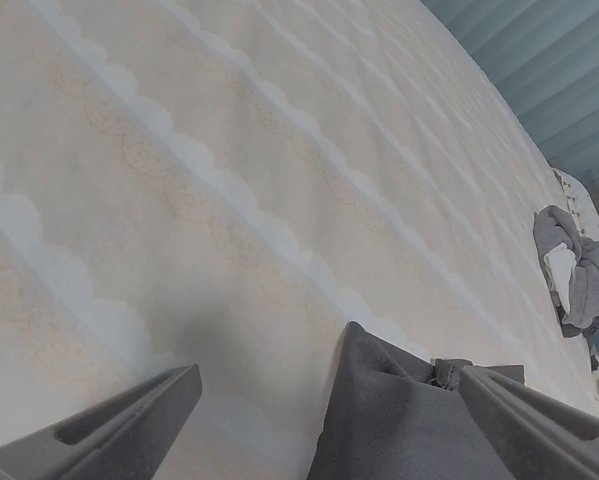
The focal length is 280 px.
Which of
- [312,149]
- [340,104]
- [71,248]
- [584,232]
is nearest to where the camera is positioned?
[71,248]

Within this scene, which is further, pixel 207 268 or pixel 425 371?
pixel 425 371

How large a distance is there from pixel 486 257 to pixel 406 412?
0.20m

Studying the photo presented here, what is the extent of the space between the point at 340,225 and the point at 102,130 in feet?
0.43

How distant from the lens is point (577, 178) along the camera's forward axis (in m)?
1.17

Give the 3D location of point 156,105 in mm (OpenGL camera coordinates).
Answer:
(-73, 67, -129)

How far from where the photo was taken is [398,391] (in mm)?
122

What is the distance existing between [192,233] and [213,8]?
184 mm

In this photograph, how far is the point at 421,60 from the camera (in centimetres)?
39.0

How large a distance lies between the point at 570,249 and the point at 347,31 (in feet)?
1.63

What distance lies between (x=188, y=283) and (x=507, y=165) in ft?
1.86

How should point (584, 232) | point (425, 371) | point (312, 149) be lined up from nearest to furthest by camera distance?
point (425, 371)
point (312, 149)
point (584, 232)

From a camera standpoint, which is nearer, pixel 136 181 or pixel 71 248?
pixel 71 248

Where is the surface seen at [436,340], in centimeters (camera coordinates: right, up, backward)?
(9.1, -6.8, -17.1)

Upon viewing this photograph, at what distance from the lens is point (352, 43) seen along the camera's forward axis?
0.27m

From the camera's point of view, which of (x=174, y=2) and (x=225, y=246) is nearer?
(x=225, y=246)

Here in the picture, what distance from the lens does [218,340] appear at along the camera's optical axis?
0.355ft

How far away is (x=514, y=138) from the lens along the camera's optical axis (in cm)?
61.7

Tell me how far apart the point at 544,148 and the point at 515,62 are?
51.3 centimetres

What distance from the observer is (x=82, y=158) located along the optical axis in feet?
0.34

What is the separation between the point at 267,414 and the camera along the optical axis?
106 mm

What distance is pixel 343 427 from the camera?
10.6cm

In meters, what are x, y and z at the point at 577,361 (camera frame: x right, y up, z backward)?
(0.507, -0.230, -0.353)
